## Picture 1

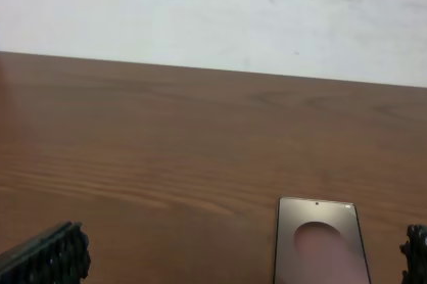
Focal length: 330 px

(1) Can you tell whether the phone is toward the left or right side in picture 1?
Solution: Right
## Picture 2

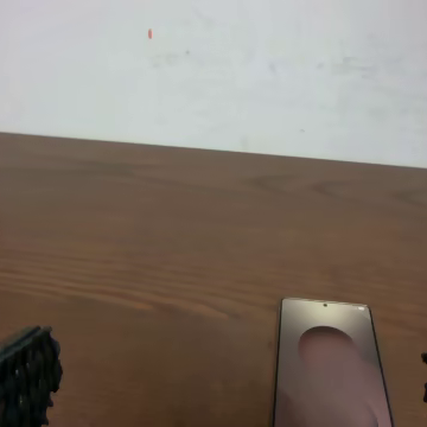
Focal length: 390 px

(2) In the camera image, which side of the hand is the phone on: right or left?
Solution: Right
